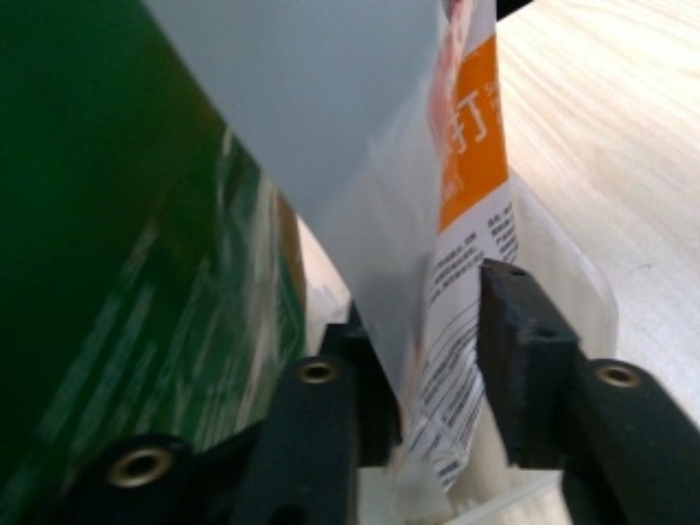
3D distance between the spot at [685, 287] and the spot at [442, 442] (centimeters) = 13
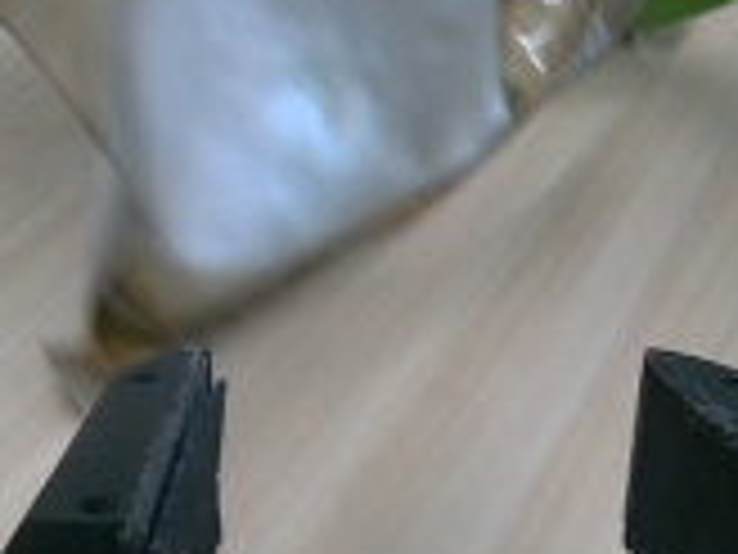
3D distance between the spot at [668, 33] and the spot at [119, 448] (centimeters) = 26
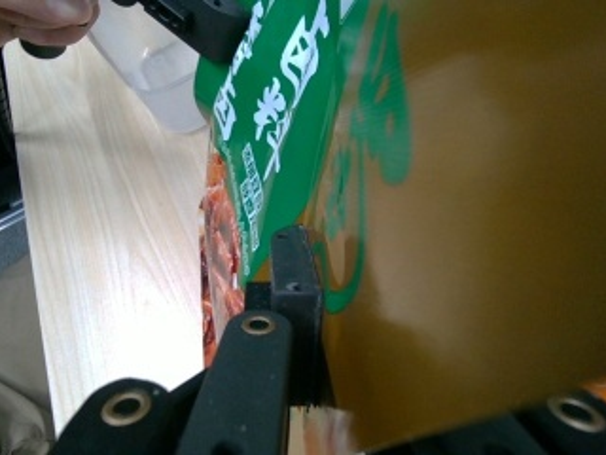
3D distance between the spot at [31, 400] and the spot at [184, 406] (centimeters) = 36
